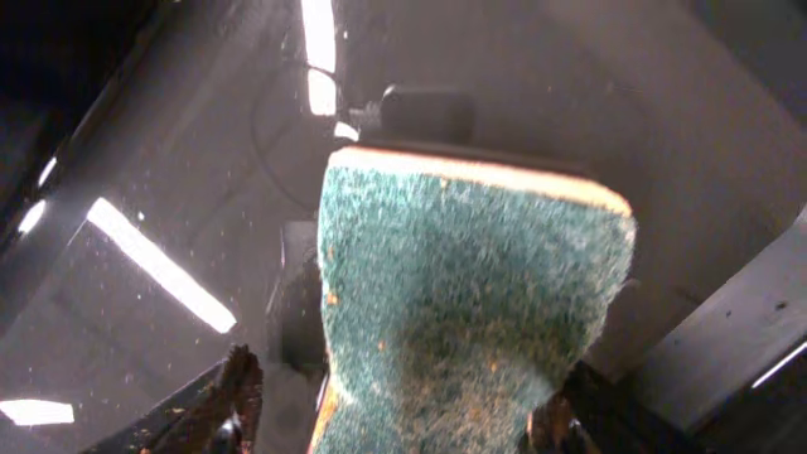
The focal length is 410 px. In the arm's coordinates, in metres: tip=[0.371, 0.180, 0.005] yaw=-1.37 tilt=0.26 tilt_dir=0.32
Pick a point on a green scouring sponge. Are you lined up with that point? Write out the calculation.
Green scouring sponge: pixel (473, 290)
Going straight down, the gripper lands at: (400, 372)
Offset right in the picture ≈ 0.013 m
Offset up in the picture ≈ 0.028 m
Picture right, in the arm's axes = (cos(yaw), sin(yaw)) = (cos(-1.37), sin(-1.37)) = (0.199, -0.980)
Picture up, in the arm's axes = (-sin(yaw), cos(yaw)) = (0.980, 0.199)
Move = offset right × picture right + offset up × picture up = 0.013 × (0.199, -0.980) + 0.028 × (0.980, 0.199) = (0.030, -0.007) m
Goal = tip + move = (0.371, 0.180) + (0.030, -0.007) = (0.401, 0.173) m
Length of the move = √(0.030² + (-0.007)²) = 0.031 m
Lined up (within 0.02 m)? 0.031 ≥ 0.02, so no
